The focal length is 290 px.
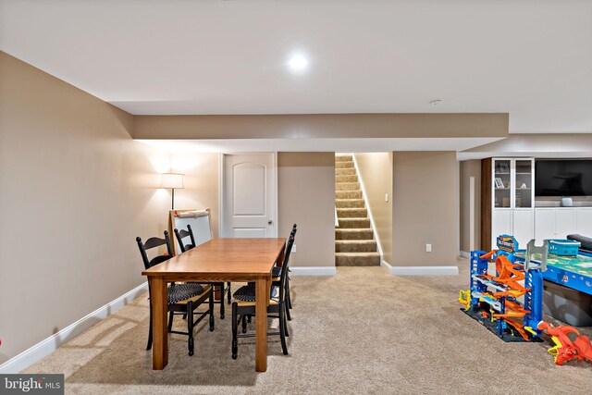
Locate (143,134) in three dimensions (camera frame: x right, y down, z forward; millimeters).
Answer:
(-1891, -782, 3555)

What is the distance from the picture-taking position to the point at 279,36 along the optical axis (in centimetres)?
180

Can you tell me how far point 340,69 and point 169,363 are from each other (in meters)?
2.65

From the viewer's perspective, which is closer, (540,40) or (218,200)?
(540,40)

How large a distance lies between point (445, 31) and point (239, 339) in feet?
9.26

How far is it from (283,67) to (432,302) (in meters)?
3.12

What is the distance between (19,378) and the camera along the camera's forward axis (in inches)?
79.3

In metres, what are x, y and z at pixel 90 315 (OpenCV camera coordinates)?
(-2.03, 1.17, 2.81)

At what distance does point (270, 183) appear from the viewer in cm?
473

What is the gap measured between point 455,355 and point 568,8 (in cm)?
242

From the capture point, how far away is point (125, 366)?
2.16m

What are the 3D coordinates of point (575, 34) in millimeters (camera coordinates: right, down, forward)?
(1730, -1006, 1768)

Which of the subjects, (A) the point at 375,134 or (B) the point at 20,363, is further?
(A) the point at 375,134

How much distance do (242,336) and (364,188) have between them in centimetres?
469

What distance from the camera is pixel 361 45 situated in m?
1.91

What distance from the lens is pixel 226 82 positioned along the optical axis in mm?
2543

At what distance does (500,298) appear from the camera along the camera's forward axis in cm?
270

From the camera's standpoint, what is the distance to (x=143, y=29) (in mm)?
1715

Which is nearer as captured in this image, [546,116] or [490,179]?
[546,116]

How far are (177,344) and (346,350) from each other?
1.46m

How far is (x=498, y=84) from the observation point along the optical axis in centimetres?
257

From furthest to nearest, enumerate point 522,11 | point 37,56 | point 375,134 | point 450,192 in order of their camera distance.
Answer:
point 450,192 > point 375,134 > point 37,56 > point 522,11

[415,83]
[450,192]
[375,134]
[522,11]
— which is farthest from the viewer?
[450,192]
